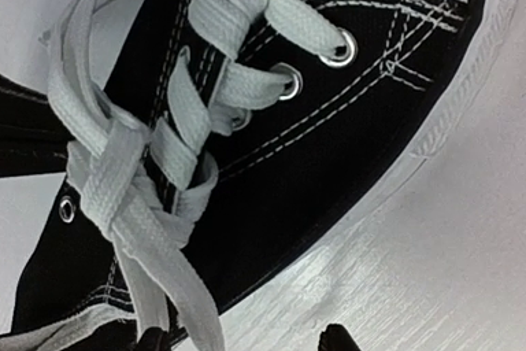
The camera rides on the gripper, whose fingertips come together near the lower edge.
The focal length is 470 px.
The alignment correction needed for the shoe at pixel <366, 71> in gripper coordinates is 0.025 m to the right and 0.049 m up.
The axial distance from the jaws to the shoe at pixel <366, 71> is 0.034 m.
